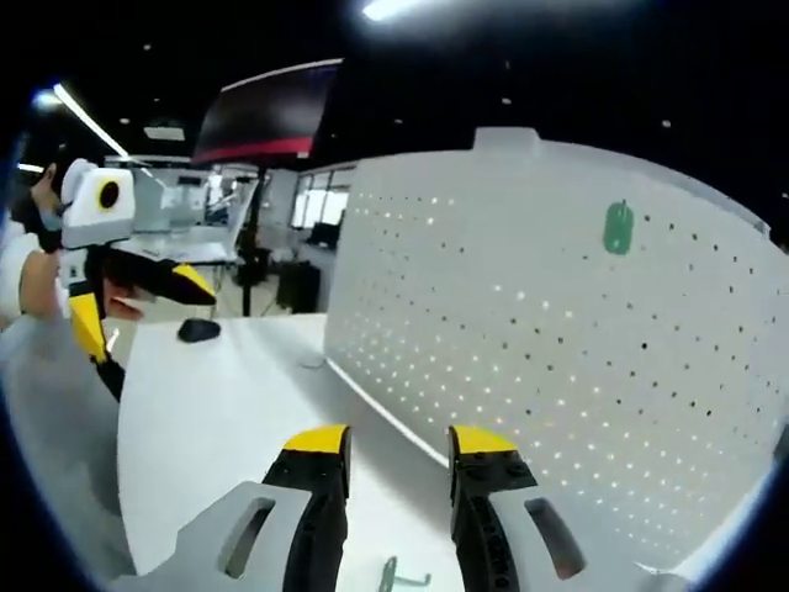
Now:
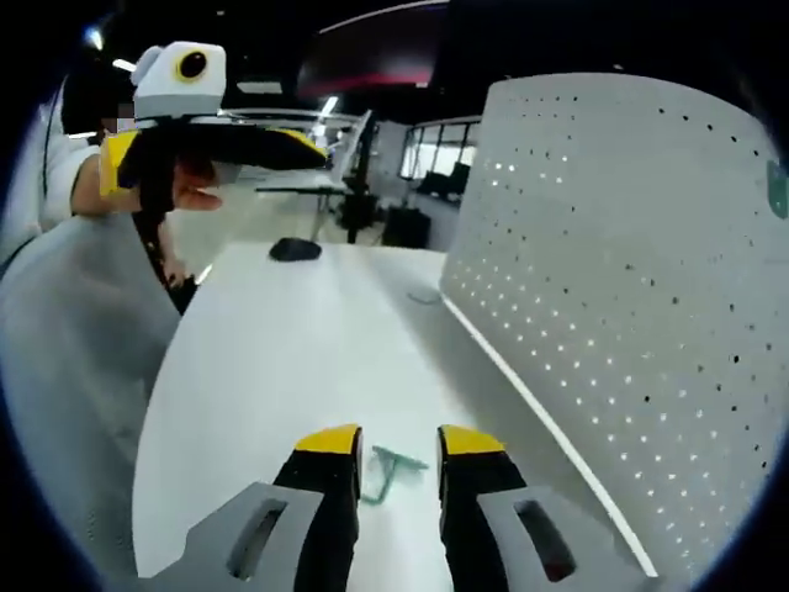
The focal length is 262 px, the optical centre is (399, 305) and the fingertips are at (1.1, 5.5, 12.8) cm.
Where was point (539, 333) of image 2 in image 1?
[421, 378]
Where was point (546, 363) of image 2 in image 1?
[435, 401]
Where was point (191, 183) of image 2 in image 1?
[117, 293]
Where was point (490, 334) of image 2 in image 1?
[375, 388]
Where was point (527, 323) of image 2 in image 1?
[408, 371]
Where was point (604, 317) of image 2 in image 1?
[477, 354]
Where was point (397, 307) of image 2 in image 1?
[291, 376]
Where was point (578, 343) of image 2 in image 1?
[457, 381]
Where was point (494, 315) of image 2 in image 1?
[378, 368]
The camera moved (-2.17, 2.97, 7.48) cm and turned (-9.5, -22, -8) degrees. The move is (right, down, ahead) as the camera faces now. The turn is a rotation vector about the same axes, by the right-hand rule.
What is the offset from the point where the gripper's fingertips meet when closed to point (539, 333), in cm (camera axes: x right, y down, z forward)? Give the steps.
Same point in image 1: (421, 378)
Lens distortion: too large to triangulate
Depth ≈ 24.9 cm
Right of the camera ≈ 14.9 cm
Down from the camera ≈ 2.9 cm
From the fingertips = (right, down, depth) - fingertips = (14.9, 2.9, 24.9) - (1.1, 5.5, 12.8) = (13.8, -2.6, 12.1) cm
Between the fingers? no
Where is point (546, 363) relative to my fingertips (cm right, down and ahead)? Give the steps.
Same point in image 1: (435, 401)
Lens distortion: too large to triangulate
Depth ≈ 23.7 cm
Right of the camera ≈ 15.4 cm
Down from the camera ≈ 6.0 cm
From the fingertips = (right, down, depth) - fingertips = (15.4, 6.0, 23.7) - (1.1, 5.5, 12.8) = (14.3, 0.5, 10.9) cm
Between the fingers? no
